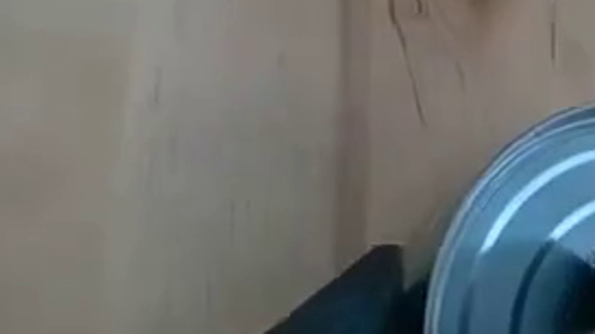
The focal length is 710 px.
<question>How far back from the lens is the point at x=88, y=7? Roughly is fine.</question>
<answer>It's about 14 cm away.</answer>
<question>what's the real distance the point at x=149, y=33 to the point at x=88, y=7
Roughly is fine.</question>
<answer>Somewhere around 1 cm.</answer>
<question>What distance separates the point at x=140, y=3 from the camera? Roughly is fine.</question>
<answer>About 14 cm.</answer>
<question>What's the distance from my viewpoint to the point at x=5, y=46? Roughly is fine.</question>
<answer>The point at x=5, y=46 sits about 13 cm away.</answer>
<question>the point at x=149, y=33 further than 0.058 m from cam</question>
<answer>Yep.</answer>
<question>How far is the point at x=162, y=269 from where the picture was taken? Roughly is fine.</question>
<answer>Looks like 12 cm.</answer>
